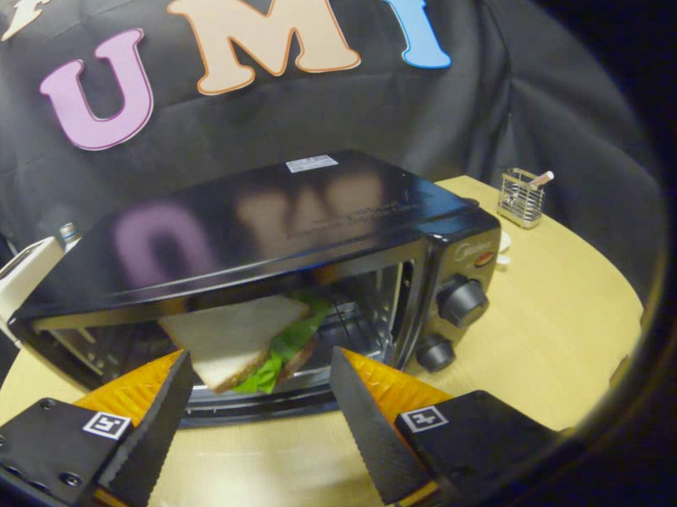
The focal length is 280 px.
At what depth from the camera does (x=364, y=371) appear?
0.395 feet

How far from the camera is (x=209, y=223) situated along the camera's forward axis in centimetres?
16.7

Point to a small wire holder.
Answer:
[521, 197]

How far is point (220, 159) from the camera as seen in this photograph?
0.517 m

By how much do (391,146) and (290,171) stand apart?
0.457 metres

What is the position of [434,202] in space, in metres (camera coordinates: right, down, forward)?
(0.060, -0.034, 0.160)

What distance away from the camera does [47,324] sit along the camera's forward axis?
0.088 meters

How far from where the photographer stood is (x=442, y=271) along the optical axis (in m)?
0.139

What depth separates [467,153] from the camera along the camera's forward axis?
693mm

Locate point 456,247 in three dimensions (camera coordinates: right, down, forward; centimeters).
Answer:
(6.1, -0.3, 13.3)

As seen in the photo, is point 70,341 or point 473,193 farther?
point 473,193

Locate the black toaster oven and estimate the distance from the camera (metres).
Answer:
(264, 226), 0.153 metres

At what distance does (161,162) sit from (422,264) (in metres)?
0.583

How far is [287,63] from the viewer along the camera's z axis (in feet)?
1.406

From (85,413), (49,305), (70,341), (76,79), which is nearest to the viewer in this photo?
(85,413)

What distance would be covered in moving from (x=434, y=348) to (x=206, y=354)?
0.547 ft

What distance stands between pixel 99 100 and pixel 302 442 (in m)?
0.758

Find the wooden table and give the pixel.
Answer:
(563,336)

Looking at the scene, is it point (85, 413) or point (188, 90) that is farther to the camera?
point (188, 90)

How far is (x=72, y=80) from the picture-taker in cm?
26.7
